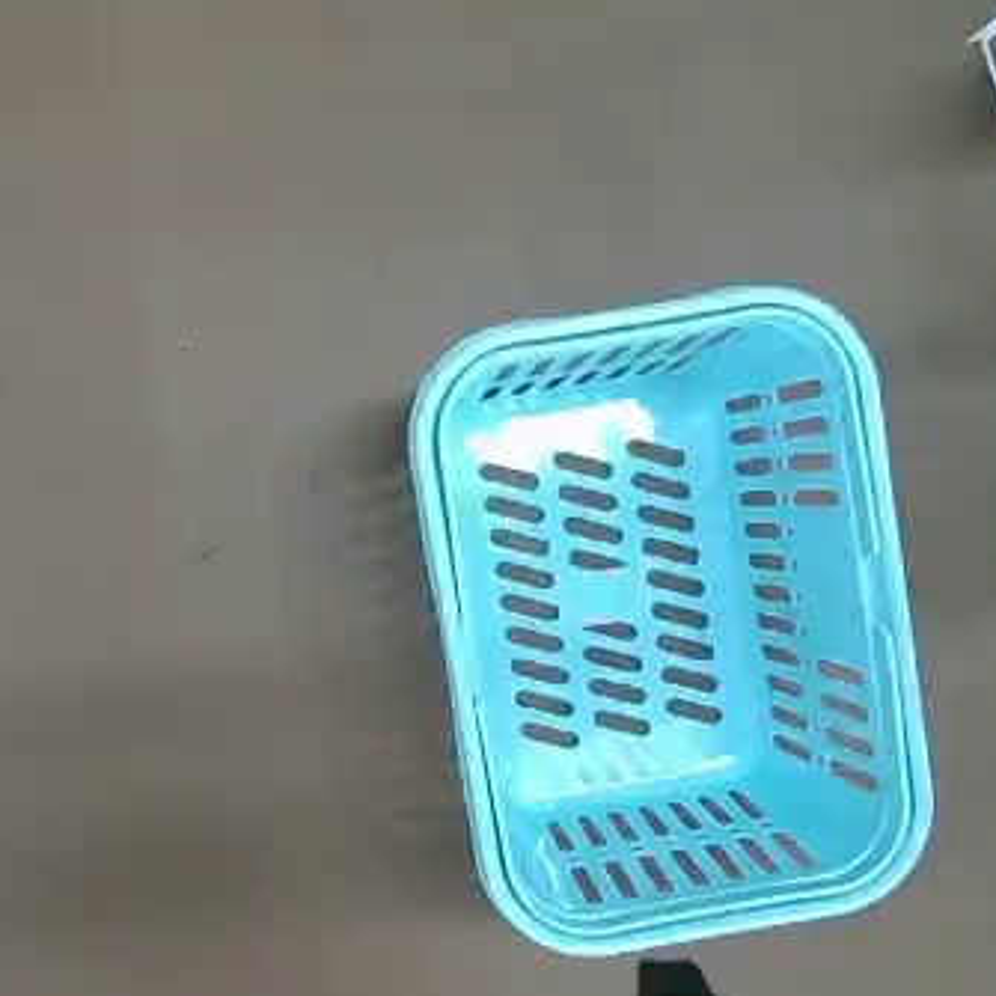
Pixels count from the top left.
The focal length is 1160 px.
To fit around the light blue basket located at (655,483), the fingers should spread 19.8 centimetres.
